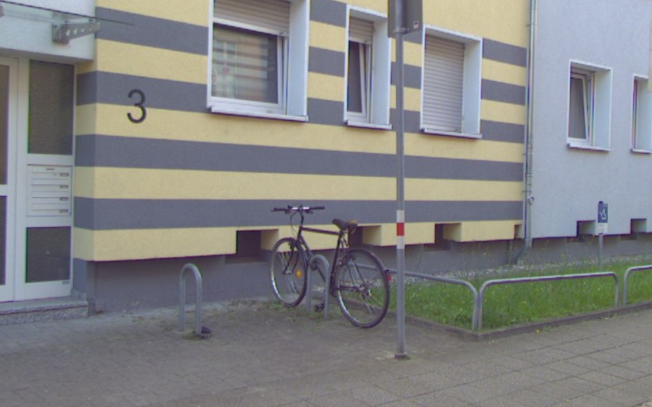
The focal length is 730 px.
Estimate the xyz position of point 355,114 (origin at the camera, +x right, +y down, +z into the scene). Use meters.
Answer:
(0.37, -1.07, 9.05)

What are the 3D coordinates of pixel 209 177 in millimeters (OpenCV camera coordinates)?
(-1175, -254, 7319)

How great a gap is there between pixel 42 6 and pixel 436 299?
4.52 m

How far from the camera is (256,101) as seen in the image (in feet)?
26.5

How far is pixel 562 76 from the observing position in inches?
450

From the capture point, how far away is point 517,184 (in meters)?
10.9

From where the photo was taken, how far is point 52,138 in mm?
6704

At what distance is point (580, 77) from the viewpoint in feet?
42.3

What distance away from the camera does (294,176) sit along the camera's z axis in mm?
8049

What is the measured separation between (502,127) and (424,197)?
6.34 feet

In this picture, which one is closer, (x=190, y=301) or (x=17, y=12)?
(x=17, y=12)

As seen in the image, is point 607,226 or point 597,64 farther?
point 597,64

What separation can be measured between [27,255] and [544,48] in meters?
8.09

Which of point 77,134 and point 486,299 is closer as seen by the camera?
point 77,134

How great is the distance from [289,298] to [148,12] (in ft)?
9.77

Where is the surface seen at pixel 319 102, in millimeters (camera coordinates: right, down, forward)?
(-74, -1101, 8217)

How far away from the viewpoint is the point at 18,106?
6473mm

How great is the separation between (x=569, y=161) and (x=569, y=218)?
887mm

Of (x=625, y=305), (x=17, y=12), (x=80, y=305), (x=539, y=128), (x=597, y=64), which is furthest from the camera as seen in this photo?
(x=597, y=64)

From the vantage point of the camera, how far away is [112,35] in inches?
256

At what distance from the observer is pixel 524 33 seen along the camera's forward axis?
10.8 metres

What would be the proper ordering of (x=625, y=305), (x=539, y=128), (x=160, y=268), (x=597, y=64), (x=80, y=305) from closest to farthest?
1. (x=80, y=305)
2. (x=160, y=268)
3. (x=625, y=305)
4. (x=539, y=128)
5. (x=597, y=64)

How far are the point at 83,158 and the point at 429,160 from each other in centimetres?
457
